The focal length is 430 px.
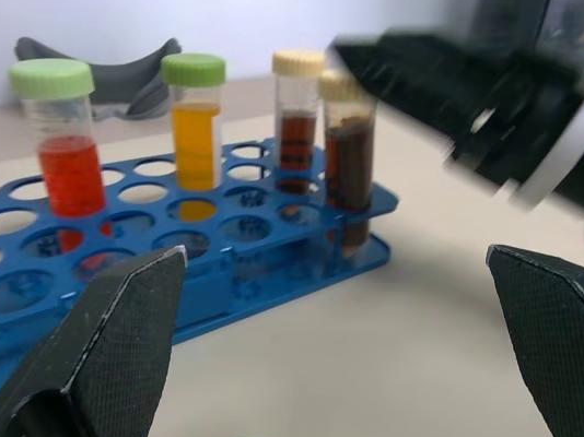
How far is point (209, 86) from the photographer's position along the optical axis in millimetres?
242

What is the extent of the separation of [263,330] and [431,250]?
136 millimetres

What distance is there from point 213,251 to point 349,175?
89 mm

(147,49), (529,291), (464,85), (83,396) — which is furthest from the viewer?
(147,49)

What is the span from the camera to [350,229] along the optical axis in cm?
26.4

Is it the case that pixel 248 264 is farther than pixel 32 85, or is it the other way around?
pixel 248 264

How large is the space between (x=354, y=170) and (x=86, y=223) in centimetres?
14.9

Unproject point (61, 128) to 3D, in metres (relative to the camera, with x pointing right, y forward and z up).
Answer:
(-0.114, 0.215, 0.045)

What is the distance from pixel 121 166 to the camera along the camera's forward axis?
11.52 inches

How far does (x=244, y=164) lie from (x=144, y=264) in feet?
0.770

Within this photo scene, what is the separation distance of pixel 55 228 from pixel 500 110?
0.220 metres

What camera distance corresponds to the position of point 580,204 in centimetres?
18.5

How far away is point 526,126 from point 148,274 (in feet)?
0.496

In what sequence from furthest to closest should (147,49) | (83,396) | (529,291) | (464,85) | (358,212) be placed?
(147,49) → (358,212) → (464,85) → (529,291) → (83,396)

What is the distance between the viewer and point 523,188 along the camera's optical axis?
0.174 metres

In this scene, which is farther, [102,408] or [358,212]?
[358,212]

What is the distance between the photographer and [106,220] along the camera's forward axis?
0.238 meters

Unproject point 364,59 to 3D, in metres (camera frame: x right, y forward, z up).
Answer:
(0.033, 0.194, 0.072)

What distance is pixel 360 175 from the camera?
24.9 cm

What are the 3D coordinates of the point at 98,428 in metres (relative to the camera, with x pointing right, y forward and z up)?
(-0.027, 0.060, -0.029)

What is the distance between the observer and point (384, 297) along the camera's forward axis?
253mm

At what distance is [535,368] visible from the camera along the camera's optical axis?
81 millimetres

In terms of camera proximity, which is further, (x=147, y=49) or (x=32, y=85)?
(x=147, y=49)
